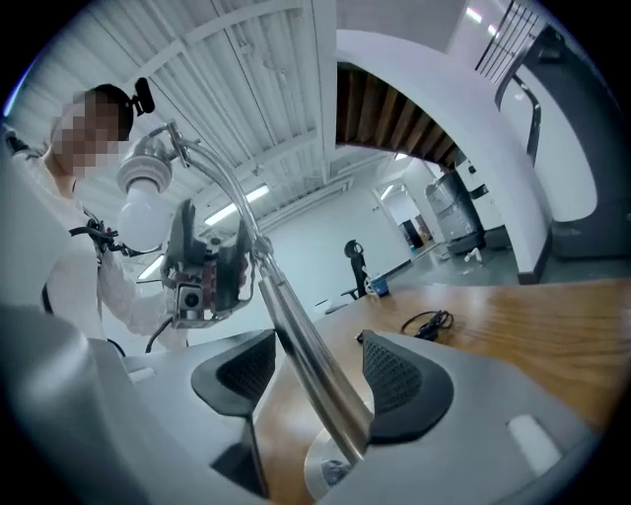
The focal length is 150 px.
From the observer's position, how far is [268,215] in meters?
3.14

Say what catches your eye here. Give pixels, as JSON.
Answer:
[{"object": "bulb", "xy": [144, 219]}]

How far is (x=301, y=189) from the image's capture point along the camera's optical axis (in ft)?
10.21

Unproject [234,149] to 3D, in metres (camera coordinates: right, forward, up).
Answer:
(-1.058, 1.547, 1.367)

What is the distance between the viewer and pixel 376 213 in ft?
10.52

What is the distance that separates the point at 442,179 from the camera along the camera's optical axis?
146.5 centimetres

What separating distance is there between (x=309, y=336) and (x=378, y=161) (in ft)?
11.72

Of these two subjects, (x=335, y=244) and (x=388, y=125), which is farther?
(x=335, y=244)

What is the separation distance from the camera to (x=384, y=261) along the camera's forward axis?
10.008 ft

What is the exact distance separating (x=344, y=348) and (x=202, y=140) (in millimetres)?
2241

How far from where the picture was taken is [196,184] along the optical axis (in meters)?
1.69

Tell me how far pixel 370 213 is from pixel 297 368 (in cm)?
352.6

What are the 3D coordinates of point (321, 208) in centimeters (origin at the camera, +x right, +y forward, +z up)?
(14.0, 333.3, 106.6)

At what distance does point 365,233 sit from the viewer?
3.17m

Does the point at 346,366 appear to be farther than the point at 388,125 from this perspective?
No

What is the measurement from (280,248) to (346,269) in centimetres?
153.8

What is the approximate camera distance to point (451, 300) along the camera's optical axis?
300mm

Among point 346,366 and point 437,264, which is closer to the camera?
point 346,366
